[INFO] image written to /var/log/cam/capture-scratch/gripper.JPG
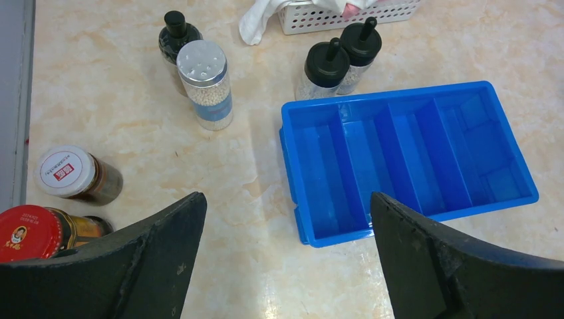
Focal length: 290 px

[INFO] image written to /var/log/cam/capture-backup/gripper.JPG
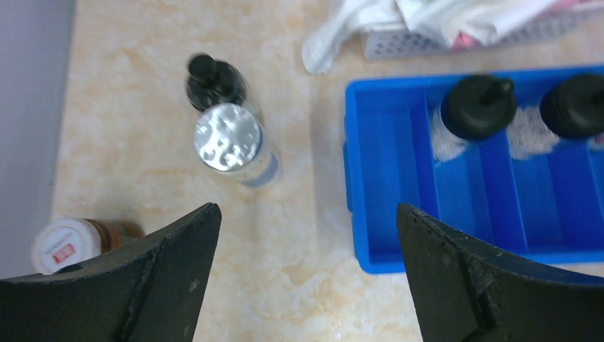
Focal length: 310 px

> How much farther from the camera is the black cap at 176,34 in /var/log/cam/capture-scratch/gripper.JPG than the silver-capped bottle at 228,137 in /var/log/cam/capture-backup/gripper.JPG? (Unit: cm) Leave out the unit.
11.3
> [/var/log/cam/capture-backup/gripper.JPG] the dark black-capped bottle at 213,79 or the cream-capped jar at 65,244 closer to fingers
dark black-capped bottle
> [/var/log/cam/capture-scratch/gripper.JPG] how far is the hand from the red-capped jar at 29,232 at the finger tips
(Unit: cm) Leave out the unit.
28.0
